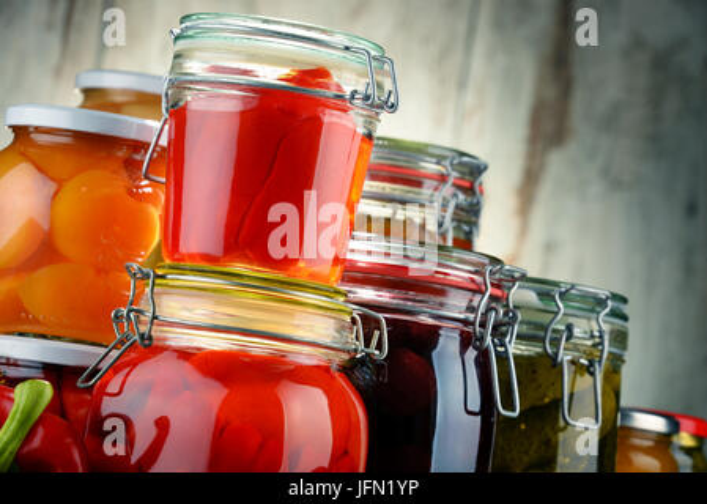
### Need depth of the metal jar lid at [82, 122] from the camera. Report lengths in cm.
78.6 centimeters

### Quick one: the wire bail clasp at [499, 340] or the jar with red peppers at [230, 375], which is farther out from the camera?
the wire bail clasp

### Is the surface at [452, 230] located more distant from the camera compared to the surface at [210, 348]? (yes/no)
yes

